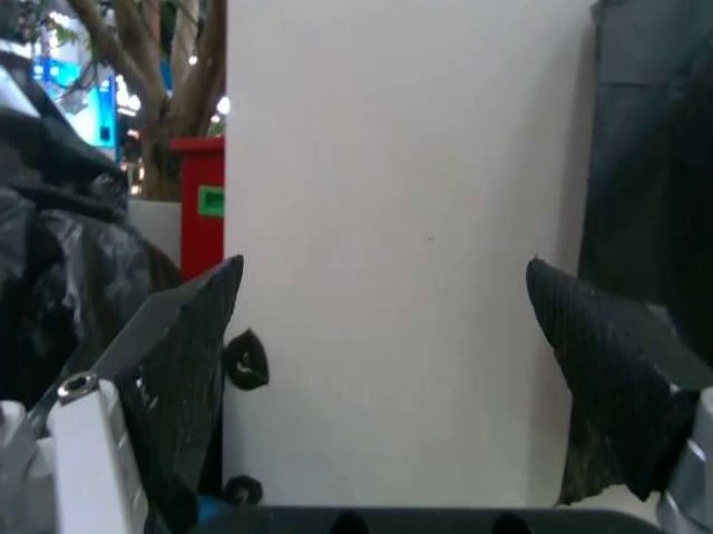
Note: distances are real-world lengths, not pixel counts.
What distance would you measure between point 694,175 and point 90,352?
54.0 cm

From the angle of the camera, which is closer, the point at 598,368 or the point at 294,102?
the point at 598,368

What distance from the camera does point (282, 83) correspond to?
457 mm

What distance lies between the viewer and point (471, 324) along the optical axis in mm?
443

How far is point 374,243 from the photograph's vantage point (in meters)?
0.456

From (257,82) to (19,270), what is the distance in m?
0.289

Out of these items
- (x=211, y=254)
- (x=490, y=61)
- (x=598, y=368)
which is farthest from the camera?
(x=211, y=254)

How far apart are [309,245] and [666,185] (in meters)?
0.377

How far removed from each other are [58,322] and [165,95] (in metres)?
0.637

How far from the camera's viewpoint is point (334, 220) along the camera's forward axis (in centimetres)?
46.2

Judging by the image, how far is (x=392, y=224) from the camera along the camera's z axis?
0.450m

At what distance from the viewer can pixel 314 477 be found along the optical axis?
50.0 centimetres

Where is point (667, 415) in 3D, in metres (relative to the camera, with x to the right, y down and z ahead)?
(0.062, 0.021, 0.071)

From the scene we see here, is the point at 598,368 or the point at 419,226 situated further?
the point at 419,226

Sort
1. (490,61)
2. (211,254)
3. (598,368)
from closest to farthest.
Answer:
(598,368) → (490,61) → (211,254)

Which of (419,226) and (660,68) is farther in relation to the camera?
(419,226)

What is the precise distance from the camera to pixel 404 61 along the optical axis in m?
0.428

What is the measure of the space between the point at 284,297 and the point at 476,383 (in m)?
0.259

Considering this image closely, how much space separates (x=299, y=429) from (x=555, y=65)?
0.461 meters

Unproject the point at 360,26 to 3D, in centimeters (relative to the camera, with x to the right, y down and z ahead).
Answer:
(0.8, -22.0, 43.3)

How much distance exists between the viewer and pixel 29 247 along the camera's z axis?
35.3 centimetres

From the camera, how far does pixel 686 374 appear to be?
0.071 metres

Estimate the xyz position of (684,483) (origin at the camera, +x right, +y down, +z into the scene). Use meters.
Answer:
(0.064, 0.031, 0.070)
